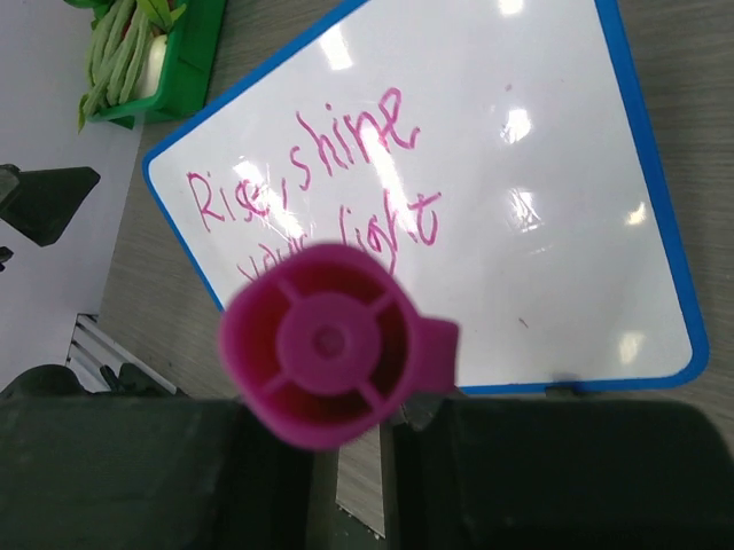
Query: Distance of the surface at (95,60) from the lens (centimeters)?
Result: 55
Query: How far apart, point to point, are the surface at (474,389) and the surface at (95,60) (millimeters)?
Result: 601
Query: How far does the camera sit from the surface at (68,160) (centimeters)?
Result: 67
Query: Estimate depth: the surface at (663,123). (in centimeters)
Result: 24
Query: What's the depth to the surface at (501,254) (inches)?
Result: 8
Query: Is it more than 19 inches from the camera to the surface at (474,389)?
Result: Nope.
